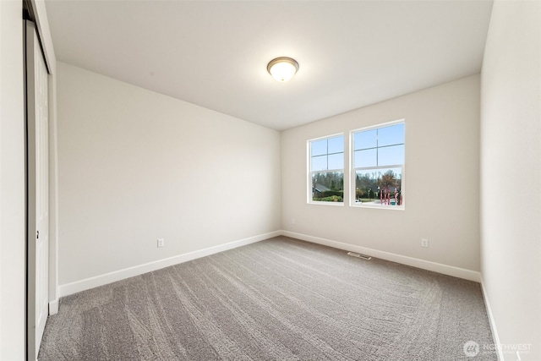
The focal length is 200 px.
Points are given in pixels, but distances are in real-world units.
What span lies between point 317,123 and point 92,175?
12.4 feet

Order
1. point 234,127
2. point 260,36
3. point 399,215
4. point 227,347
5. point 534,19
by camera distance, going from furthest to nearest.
point 234,127 → point 399,215 → point 260,36 → point 227,347 → point 534,19

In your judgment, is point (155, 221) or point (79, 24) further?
point (155, 221)

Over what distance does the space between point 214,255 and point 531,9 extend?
391 cm

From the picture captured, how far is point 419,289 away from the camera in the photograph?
2338mm

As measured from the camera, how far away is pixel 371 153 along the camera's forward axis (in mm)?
3527

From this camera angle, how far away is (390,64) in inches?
90.7

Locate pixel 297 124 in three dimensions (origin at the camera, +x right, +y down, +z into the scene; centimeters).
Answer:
(59, -124, 448)

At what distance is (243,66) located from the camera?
2334 mm

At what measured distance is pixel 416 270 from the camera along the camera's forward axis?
9.26 feet

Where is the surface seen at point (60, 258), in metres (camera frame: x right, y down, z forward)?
(-2.33, 0.86, 2.23)

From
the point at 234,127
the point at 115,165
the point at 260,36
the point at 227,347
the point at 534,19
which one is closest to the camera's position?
the point at 534,19

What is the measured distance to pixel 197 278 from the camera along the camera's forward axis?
2.64 meters

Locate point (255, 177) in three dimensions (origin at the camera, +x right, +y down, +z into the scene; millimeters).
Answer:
(-320, -73, 4355)

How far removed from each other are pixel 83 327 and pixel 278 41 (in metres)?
3.14

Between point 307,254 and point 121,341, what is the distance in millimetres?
2661

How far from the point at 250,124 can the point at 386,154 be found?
2.66 meters

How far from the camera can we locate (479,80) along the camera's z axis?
8.12 feet

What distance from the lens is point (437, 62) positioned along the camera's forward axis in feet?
7.43

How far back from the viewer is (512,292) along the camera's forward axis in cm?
117

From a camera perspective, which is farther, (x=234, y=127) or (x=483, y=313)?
(x=234, y=127)

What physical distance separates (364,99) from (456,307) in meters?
2.84

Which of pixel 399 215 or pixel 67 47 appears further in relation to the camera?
pixel 399 215
